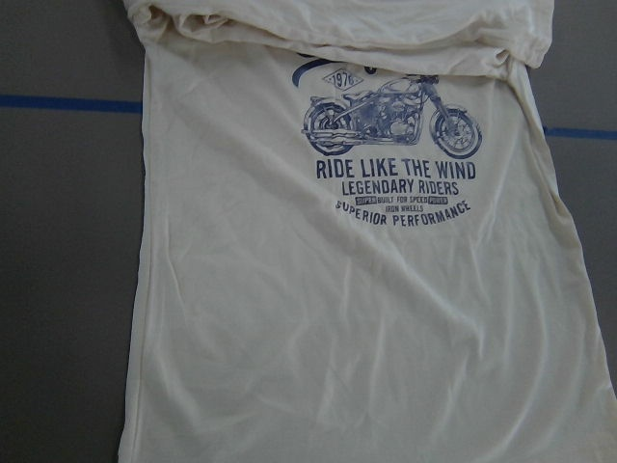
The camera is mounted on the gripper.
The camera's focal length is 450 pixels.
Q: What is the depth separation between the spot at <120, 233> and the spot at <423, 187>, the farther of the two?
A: Around 61 millimeters
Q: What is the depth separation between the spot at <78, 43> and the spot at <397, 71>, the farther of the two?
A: Around 66 millimeters
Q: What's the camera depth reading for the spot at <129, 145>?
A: Around 351 millimeters
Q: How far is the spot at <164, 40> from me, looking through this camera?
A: Around 375 millimeters
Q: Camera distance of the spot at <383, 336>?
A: Around 362 millimeters
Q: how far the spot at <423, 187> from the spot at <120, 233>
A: Around 253 millimeters
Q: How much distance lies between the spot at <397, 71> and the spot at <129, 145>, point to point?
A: Around 249 millimeters
